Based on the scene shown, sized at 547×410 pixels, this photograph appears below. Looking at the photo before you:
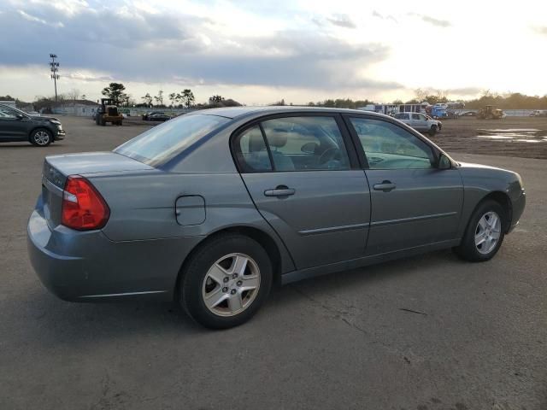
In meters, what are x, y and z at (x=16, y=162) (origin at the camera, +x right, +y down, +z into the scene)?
(-6.97, -1.15, 12.36)

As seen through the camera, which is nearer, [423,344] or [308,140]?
[423,344]

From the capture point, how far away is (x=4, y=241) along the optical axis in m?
5.16

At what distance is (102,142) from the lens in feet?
69.2

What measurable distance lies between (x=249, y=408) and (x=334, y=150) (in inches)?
85.4

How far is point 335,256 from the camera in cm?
375

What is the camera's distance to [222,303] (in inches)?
129

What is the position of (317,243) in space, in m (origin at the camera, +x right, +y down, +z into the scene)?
(0.35, 0.30, 3.59)

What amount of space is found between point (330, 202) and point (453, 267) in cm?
185

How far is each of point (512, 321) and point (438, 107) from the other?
7701cm

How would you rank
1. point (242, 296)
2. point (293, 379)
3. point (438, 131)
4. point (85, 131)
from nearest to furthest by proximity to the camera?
point (293, 379), point (242, 296), point (85, 131), point (438, 131)

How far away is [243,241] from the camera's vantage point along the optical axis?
3.20m

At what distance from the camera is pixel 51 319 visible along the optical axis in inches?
133

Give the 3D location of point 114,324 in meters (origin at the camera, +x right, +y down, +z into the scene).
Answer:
(-1.17, 0.88, 3.35)

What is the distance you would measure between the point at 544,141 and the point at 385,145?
26.2 meters

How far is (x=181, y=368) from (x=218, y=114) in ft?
6.43

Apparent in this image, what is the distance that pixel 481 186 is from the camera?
4.63 meters

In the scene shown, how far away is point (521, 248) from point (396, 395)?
3.54m

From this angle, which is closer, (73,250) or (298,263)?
(73,250)

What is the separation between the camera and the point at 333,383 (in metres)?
2.66

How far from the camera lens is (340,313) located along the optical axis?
355 cm

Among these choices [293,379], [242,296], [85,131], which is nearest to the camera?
[293,379]

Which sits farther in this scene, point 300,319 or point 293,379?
point 300,319
